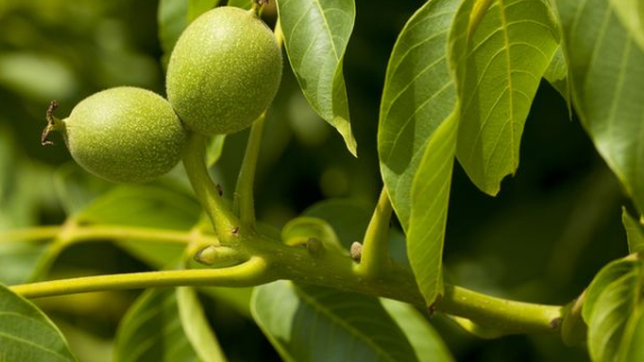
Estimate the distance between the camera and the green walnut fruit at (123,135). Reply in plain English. It's roughly 47.1 cm from the lens.
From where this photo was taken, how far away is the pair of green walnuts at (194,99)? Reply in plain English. Somewhere near 47.2 cm.
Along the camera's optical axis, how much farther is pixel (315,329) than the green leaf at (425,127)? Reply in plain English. Roughly 9.6 cm farther from the camera.
